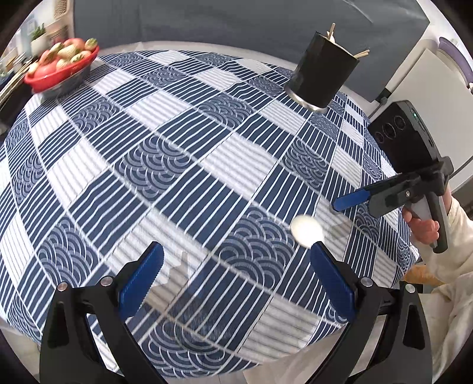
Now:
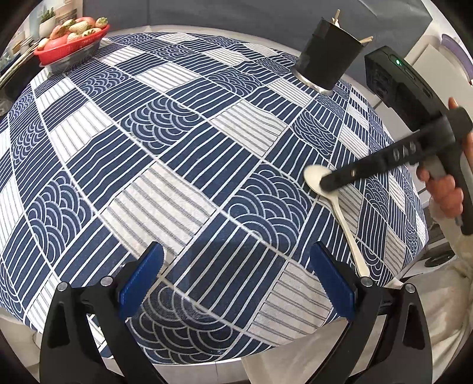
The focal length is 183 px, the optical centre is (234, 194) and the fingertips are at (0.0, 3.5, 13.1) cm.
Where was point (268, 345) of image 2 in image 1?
[256, 363]
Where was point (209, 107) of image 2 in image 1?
[200, 145]
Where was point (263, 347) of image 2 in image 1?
[251, 365]
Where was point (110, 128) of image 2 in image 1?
[105, 173]
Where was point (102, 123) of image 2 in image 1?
[97, 167]
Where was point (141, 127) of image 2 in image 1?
[134, 172]
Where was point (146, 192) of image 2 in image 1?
[144, 240]
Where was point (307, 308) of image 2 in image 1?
[291, 333]
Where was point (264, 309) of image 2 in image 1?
[251, 335]
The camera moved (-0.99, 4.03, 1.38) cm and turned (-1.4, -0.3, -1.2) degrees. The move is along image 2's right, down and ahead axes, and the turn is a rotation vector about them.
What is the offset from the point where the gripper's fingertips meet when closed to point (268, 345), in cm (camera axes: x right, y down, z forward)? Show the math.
Same point in image 1: (256, 363)
Lens distortion: too large to triangulate
Estimated depth ≈ 11.2 cm
Right of the camera ≈ 2.9 cm
Down from the camera ≈ 12.7 cm
Offset = (right, down, depth) - fingertips = (2.9, 12.7, 11.2) - (0.0, 3.5, 13.1) = (2.9, 9.2, -1.9) cm
Would the fingertips close on that exact spot? no
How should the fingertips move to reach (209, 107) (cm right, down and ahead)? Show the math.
Same point in image 1: (200, 145)
Lens distortion: too large to triangulate
Estimated depth ≈ 20.8 cm
Right of the camera ≈ -3.1 cm
Down from the camera ≈ -10.8 cm
Offset = (right, down, depth) - fingertips = (-3.1, -10.8, 20.8) - (0.0, 3.5, 13.1) = (-3.1, -14.3, 7.7) cm
Would the fingertips close on that exact spot? no
